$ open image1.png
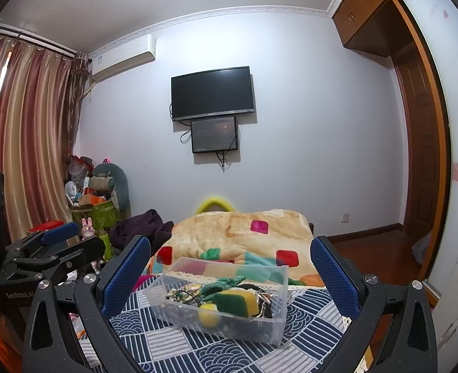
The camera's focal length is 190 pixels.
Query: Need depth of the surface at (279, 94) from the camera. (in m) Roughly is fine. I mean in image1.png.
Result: 1.5
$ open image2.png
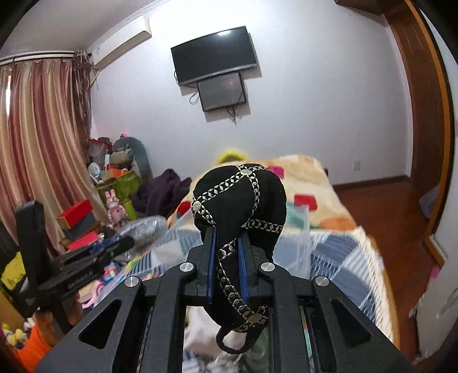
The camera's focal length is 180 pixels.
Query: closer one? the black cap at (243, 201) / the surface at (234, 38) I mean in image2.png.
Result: black cap at (243, 201)
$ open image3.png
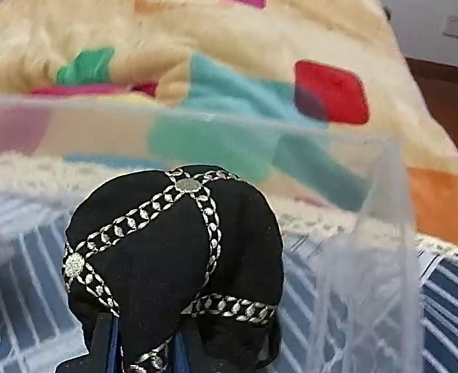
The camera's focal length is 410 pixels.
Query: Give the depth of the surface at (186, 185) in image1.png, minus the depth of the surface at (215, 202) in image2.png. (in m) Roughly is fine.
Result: 1.6
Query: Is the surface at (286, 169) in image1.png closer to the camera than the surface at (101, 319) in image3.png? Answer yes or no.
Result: No
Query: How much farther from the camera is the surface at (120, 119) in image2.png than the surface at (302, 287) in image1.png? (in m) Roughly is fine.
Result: 1.3
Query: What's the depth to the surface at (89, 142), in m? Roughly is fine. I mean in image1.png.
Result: 1.8
